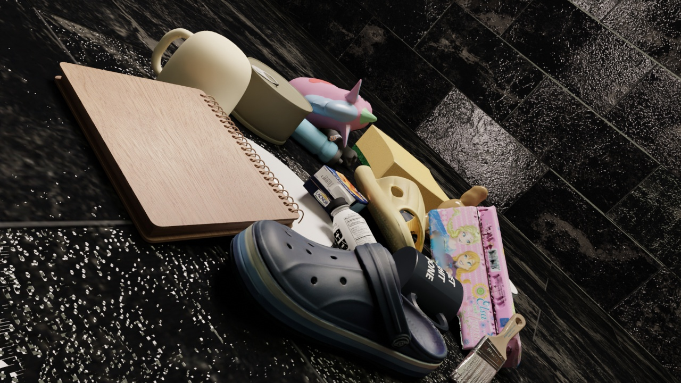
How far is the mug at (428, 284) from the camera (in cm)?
56.9
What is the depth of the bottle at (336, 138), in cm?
97.9
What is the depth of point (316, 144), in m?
0.846
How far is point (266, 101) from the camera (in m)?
0.737
